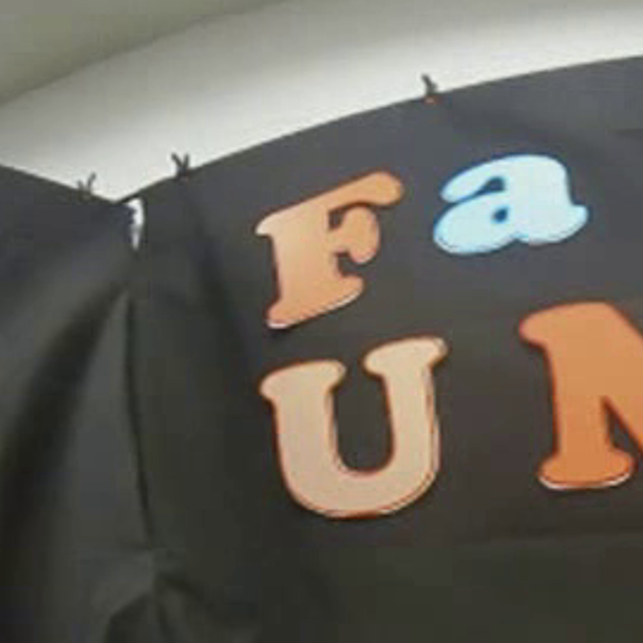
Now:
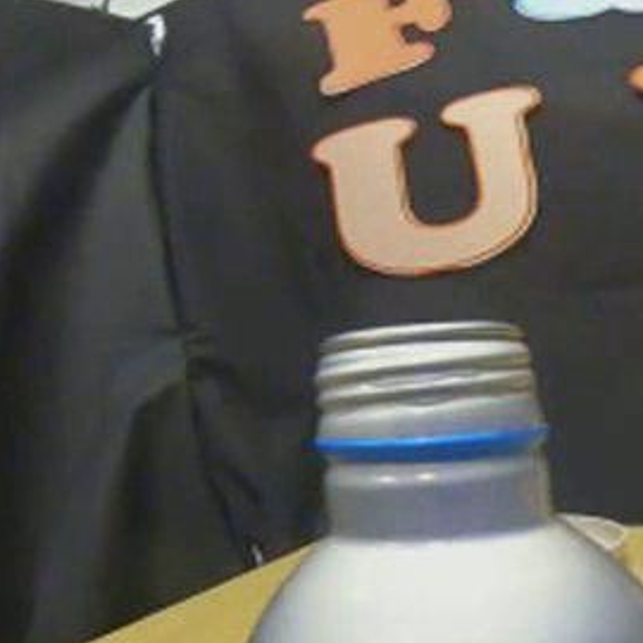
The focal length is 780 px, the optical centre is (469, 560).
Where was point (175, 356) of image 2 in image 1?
[146, 569]
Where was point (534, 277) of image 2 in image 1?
[437, 526]
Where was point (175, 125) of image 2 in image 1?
[147, 337]
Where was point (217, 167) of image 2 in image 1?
[183, 399]
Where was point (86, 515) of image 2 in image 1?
out of view
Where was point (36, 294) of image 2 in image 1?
[30, 505]
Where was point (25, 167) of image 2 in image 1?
[18, 391]
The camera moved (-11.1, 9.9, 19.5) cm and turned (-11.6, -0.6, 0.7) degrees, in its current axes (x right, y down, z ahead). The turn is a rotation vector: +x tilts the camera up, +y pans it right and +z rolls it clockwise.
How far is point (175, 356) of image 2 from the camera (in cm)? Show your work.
In image 1: (146, 569)
Lens distortion: too large to triangulate
Depth: about 100.4 cm
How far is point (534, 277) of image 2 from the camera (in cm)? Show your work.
In image 1: (437, 526)
Lens distortion: too large to triangulate
Depth: about 84.1 cm
